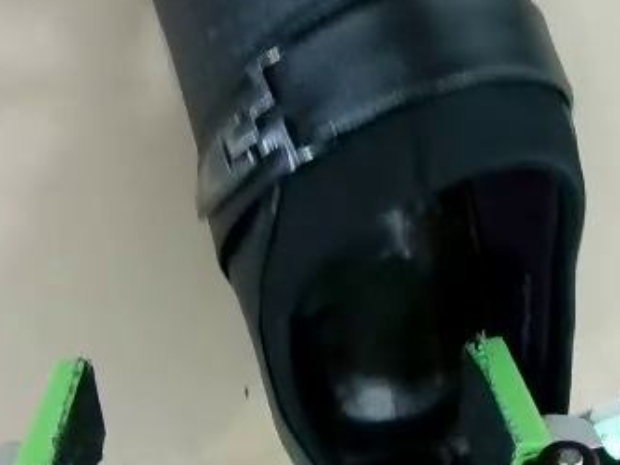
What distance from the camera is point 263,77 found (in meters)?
0.123

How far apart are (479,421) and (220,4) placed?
0.098 meters

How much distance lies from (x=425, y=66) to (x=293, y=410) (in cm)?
7.6

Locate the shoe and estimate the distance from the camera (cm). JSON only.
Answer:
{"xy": [350, 92], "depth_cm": 11.4}

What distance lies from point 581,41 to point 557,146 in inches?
4.53

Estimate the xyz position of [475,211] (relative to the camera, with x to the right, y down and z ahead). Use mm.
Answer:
(35, -4, 139)

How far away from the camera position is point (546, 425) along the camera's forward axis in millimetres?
109

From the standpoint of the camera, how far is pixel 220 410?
0.232 m

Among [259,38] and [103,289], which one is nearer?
[259,38]

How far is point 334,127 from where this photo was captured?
115 mm

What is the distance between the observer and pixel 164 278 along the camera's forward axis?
0.210 meters

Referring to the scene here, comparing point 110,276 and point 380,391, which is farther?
point 110,276

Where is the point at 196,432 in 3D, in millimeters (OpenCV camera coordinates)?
(-40, 73, 233)

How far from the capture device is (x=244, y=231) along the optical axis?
0.429 feet

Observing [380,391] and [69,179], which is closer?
[380,391]

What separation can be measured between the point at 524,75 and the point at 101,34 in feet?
0.399

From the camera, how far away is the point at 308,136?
117 millimetres

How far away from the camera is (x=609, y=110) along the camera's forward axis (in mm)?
222
